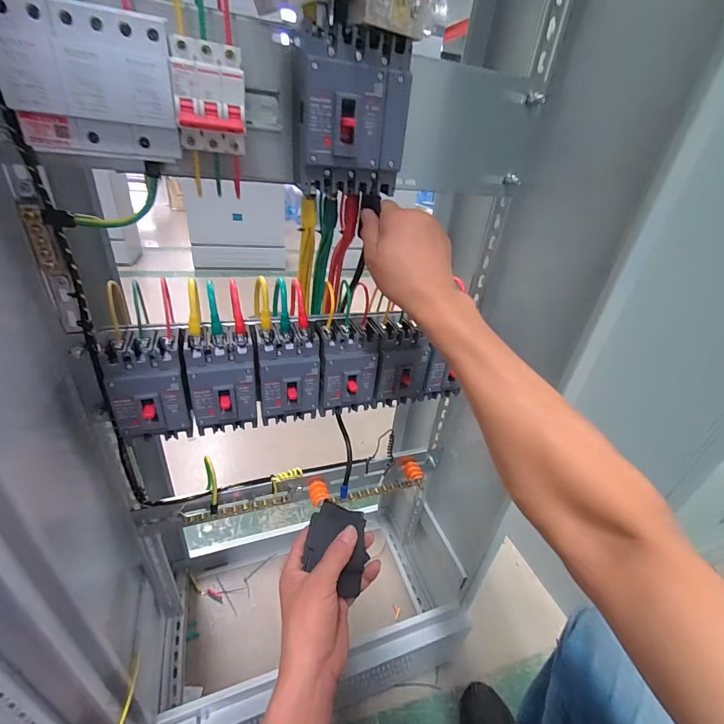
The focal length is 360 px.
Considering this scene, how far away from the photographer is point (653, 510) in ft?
0.852

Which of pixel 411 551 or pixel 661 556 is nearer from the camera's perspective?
pixel 661 556

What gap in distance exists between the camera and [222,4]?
0.301 meters

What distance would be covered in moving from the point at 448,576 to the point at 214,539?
24.41 inches

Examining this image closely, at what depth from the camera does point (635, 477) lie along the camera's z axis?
268 mm

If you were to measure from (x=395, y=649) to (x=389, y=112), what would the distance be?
839mm

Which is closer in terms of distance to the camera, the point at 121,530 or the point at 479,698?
the point at 121,530

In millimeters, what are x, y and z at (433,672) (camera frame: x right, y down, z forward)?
(154, 667, 785)

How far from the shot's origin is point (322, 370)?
476 mm

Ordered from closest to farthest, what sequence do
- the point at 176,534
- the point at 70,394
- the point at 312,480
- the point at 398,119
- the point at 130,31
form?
the point at 130,31, the point at 398,119, the point at 70,394, the point at 312,480, the point at 176,534

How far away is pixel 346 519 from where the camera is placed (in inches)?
16.21

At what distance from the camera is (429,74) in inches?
24.62

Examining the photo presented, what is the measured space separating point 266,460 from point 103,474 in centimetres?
76.9

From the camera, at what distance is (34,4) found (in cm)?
25.1

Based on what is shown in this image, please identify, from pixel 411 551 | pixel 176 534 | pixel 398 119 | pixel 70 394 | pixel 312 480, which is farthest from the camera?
pixel 411 551

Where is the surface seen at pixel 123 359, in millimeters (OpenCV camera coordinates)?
(-257, -3, 393)

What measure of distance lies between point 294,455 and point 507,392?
1.074 meters

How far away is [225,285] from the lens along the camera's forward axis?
100.2cm

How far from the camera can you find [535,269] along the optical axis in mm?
538

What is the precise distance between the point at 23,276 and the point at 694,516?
1.647 meters

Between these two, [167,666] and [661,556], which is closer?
[661,556]

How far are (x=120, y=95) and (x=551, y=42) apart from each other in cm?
47.0

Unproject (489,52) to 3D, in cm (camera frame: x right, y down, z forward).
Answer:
(19.1, -46.6, 54.9)
